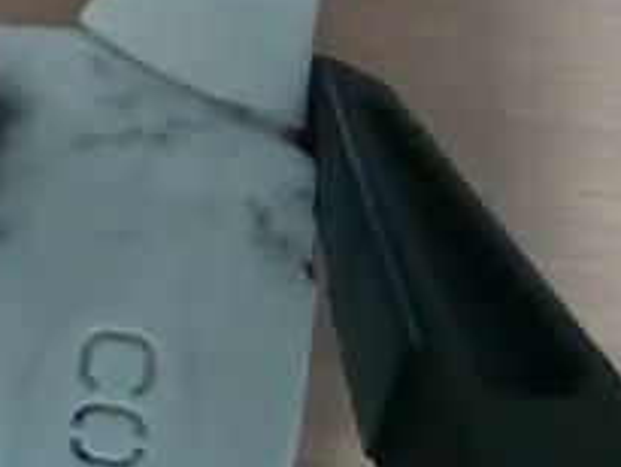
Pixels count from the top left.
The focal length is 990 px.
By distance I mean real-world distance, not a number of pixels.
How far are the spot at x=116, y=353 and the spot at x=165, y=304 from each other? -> 8 millimetres
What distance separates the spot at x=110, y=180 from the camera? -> 120 millimetres
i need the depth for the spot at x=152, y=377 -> 119 millimetres
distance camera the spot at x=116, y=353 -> 119 millimetres
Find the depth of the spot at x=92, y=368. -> 118 millimetres
